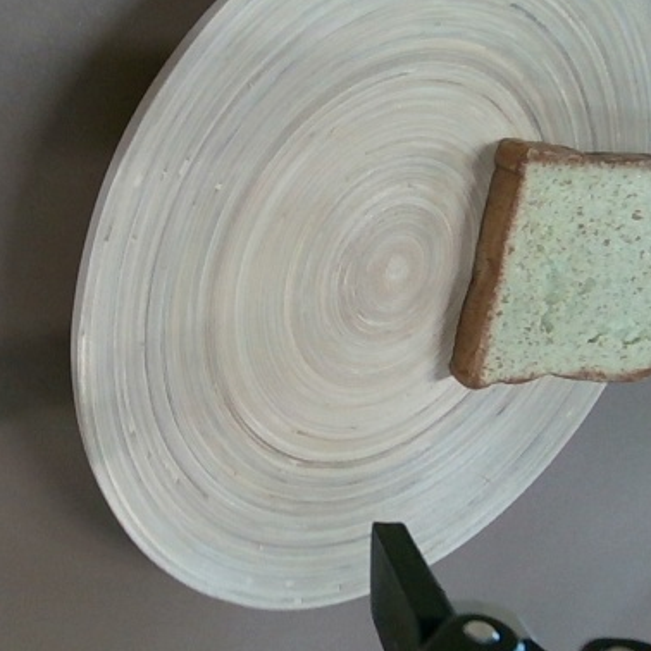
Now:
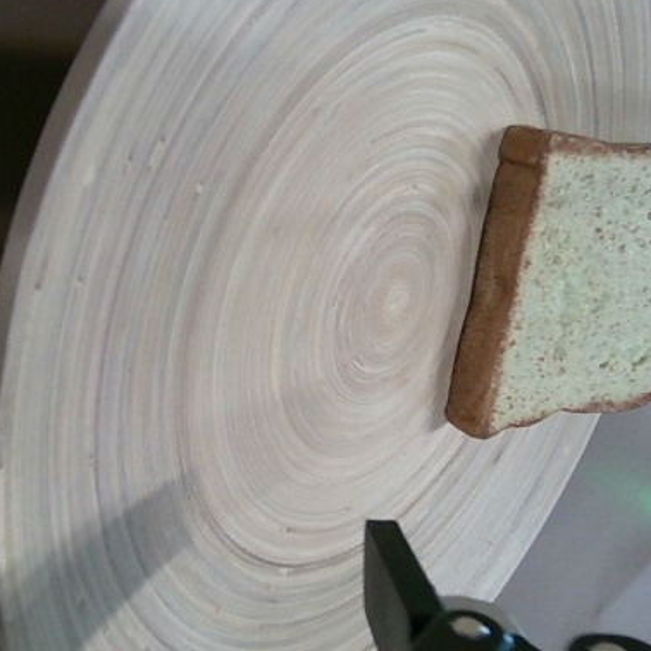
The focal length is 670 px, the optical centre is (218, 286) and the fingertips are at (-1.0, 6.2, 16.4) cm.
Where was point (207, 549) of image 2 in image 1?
[229, 429]
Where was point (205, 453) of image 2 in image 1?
[229, 362]
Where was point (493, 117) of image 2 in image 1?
[486, 133]
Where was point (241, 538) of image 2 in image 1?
[258, 428]
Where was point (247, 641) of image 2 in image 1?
[258, 502]
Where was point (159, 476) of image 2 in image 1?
[192, 370]
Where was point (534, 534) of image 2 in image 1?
[531, 479]
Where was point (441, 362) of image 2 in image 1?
[444, 325]
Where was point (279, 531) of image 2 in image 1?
[291, 431]
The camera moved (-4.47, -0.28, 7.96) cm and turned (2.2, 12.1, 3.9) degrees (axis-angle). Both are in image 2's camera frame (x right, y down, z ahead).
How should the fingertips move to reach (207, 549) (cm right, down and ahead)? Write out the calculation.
In image 1: (229, 429)
Lens distortion: small
With the camera's turn undone = (229, 429) rotated by (-2.2, -12.1, -3.9) degrees = (96, 463)
Shift in x = 96 - 207 = -111 px
Pixels from centre = 96 - 218 = -122 px
Depth = (focal length * move right - pixels from centre * move ahead) / shift = (670 * (-4.47) - (-122) * 7.96) / (-111) = (-2994.9 - (-971.12)) / (-111) = -2023.78 / (-111) = 18.2 cm
Right of the camera = (x - centre x) * depth / focal length = (207 - 218) * 18.2 / 670 = -0.3 cm
Down from the camera = (y - centre y) * depth / focal length = (549 - 286) * 18.2 / 670 = 7.1 cm
Offset = (right, down, depth) - fingertips = (-0.3, 7.1, 18.2) - (-1.0, 6.2, 16.4) = (0.7, 0.9, 1.8) cm
Would the fingertips close on that exact spot? no
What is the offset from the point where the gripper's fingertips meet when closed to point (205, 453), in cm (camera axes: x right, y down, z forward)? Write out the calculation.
In image 1: (229, 362)
Lens distortion: small
With the camera's turn undone = (229, 362) rotated by (-2.2, -12.1, -3.9) degrees = (92, 394)
Shift in x = 92 - 205 = -113 px
Pixels from centre = 92 - 218 = -126 px
Depth = (focal length * move right - pixels from centre * move ahead) / shift = (670 * (-4.47) - (-126) * 7.96) / (-113) = (-2994.9 - (-1002.96)) / (-113) = -1991.94 / (-113) = 17.6 cm
Right of the camera = (x - centre x) * depth / focal length = (205 - 218) * 17.6 / 670 = -0.3 cm
Down from the camera = (y - centre y) * depth / focal length = (453 - 286) * 17.6 / 670 = 4.4 cm
Offset = (right, down, depth) - fingertips = (-0.3, 4.4, 17.6) - (-1.0, 6.2, 16.4) = (0.7, -1.8, 1.2) cm
Would the fingertips close on that exact spot? maybe
